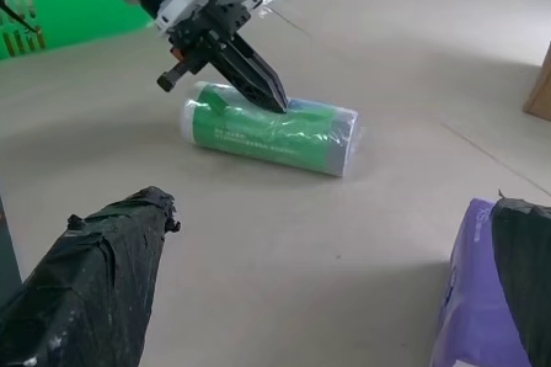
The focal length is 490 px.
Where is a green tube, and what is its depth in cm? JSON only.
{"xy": [311, 138], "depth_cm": 37.5}
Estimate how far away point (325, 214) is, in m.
0.35
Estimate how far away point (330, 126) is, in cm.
37.3
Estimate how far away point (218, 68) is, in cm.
36.7
